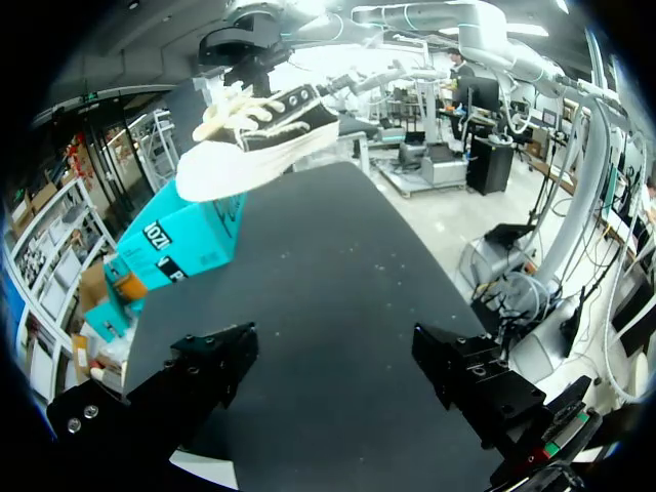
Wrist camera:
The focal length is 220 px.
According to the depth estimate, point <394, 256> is thirty-eight centimetres from the camera.
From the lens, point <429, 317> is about twenty-eight centimetres away.
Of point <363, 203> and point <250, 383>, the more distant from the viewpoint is point <363, 203>.
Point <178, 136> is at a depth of one hundred twenty-five centimetres.
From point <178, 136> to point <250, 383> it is one hundred ninety centimetres.
